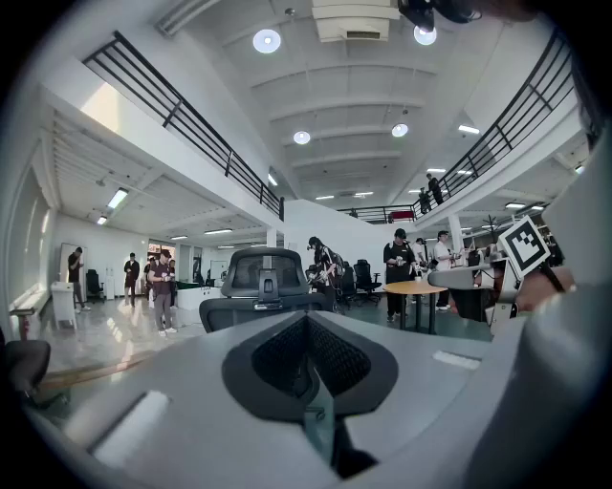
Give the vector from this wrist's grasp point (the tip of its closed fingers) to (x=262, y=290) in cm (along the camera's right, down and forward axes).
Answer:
(-14.8, 10.8, 32.6)

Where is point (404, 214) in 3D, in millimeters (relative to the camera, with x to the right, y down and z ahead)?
(4548, -1228, 5883)

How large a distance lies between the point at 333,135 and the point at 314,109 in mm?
1384

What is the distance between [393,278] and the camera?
2404 millimetres

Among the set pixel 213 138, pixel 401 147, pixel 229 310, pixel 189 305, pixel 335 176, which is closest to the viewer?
pixel 229 310

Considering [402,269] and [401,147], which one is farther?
[401,147]

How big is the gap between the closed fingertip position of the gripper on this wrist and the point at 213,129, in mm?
3243

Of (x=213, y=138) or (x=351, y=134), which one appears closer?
(x=213, y=138)

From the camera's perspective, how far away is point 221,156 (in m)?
2.288

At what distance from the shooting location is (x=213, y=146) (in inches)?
83.96

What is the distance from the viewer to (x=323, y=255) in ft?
7.502

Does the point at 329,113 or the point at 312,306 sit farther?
the point at 329,113

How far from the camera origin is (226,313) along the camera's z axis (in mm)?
422

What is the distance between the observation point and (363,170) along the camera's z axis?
6902 mm

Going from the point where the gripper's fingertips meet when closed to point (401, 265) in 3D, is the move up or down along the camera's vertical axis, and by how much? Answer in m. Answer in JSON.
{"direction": "down", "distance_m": 0.417}

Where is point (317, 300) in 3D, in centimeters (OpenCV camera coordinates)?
(4.7, 23.5, 53.9)

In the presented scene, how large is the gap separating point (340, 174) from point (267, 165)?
4.352 m

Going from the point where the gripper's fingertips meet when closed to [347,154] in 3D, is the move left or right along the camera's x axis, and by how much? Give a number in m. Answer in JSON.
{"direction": "right", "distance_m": 1.900}

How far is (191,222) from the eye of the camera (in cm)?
328.4

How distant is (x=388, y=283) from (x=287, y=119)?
5.724 metres

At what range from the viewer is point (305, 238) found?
15.995ft

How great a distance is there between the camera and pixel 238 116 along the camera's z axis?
2.618m

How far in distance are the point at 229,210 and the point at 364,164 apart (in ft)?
21.844

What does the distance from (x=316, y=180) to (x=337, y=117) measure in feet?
12.246

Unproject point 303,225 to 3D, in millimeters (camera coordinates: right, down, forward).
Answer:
(-86, -521, 4969)

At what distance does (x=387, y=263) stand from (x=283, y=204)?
4095 mm

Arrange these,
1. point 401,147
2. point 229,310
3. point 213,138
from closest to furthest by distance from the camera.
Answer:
point 229,310
point 213,138
point 401,147
